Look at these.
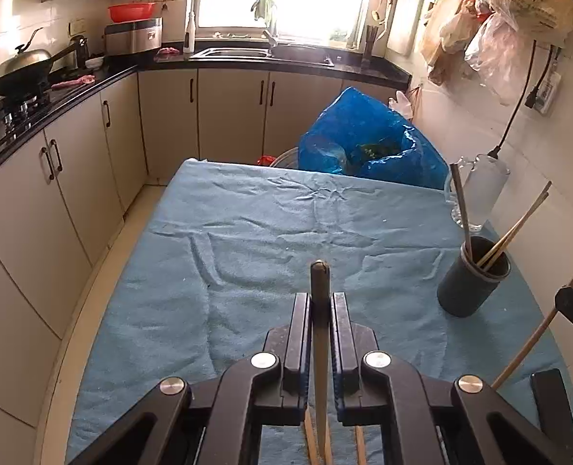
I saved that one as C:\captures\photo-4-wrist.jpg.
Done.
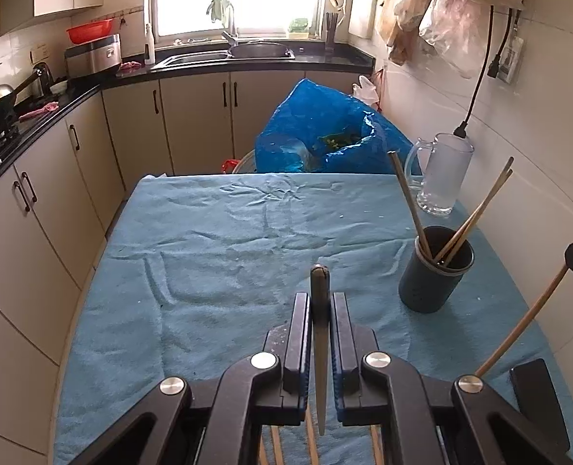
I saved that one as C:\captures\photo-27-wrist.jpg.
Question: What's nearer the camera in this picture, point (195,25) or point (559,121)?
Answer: Point (559,121), by the look of it.

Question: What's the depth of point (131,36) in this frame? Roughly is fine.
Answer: That's 146 cm.

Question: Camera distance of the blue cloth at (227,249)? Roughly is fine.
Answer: Somewhere near 46 cm.

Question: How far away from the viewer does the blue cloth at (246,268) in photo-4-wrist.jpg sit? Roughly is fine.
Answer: 42 cm from the camera.

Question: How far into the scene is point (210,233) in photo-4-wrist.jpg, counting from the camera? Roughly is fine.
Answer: Around 47 cm.

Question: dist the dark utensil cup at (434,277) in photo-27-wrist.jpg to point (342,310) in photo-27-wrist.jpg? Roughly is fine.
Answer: 27 cm or so.

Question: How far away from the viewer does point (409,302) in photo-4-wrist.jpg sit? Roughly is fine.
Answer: It's roughly 40 cm from the lens.

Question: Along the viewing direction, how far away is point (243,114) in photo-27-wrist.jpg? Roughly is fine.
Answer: Looks like 144 cm.

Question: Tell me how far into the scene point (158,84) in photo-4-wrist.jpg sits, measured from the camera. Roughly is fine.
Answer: Roughly 133 cm from the viewpoint.

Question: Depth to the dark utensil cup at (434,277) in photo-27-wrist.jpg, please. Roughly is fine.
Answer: 33 cm, roughly.

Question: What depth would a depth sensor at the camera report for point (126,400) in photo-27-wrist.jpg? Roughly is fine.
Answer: About 27 cm.

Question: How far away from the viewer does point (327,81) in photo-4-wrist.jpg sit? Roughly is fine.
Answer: It's 133 cm away.

